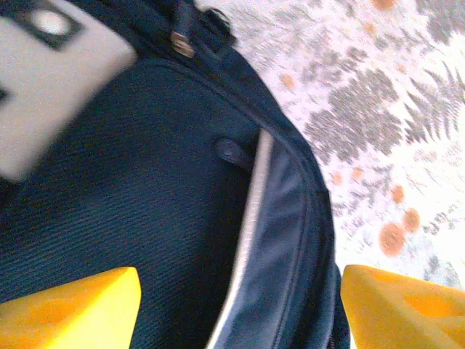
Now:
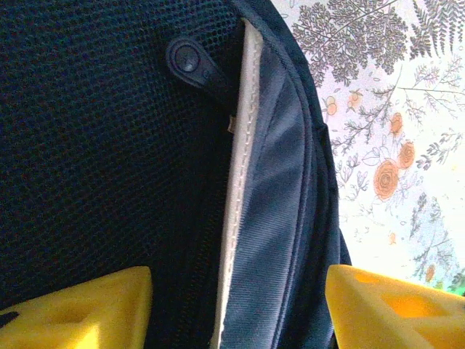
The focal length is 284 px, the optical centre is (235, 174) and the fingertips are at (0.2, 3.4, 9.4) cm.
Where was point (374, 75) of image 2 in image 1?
[374, 156]
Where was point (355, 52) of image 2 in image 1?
[356, 141]
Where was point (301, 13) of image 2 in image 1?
[310, 116]
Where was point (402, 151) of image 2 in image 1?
[406, 216]
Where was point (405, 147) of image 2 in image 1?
[409, 213]
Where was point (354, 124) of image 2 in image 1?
[358, 192]
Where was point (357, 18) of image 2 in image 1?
[355, 118]
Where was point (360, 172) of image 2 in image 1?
[365, 231]
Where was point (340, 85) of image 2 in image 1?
[344, 163]
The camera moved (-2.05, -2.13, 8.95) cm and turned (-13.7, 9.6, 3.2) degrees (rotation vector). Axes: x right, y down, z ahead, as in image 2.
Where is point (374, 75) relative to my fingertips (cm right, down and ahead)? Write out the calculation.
Same point in image 1: (374, 156)
Lens distortion: small
With the camera's turn undone = (374, 156) rotated by (13.7, -9.6, -3.2) degrees = (321, 82)
Parallax in x = 321 - 374 = -53 px
Pixels from centre = 321 - 235 = 86 px
Depth = (focal length · move right - pixels from centre · move ahead) / parallax = (284 · (-2.05) - 86 · 8.95) / (-53) = (-582.2 - 769.7) / (-53) = -1351.9 / (-53) = 25.5 cm
Right of the camera ≈ 12.7 cm
Down from the camera ≈ -9.1 cm
From the fingertips = (right, down, depth) - fingertips = (12.7, -9.1, 25.5) - (0.2, 3.4, 9.4) = (12.5, -12.5, 16.1) cm
Would the fingertips close on that exact spot? no
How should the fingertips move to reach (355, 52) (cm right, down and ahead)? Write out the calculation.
Same point in image 1: (356, 141)
Lens distortion: small
With the camera's turn undone = (356, 141) rotated by (13.7, -9.6, -3.2) degrees = (304, 67)
Parallax in x = 304 - 355 = -51 px
Pixels from centre = 304 - 235 = 69 px
Depth = (focal length · move right - pixels from centre · move ahead) / parallax = (284 · (-2.05) - 69 · 8.95) / (-51) = (-582.2 - 617.55) / (-51) = -1199.75 / (-51) = 23.5 cm
Right of the camera ≈ 10.1 cm
Down from the camera ≈ -10.2 cm
From the fingertips = (right, down, depth) - fingertips = (10.1, -10.2, 23.5) - (0.2, 3.4, 9.4) = (9.9, -13.6, 14.1) cm
Would the fingertips close on that exact spot? no
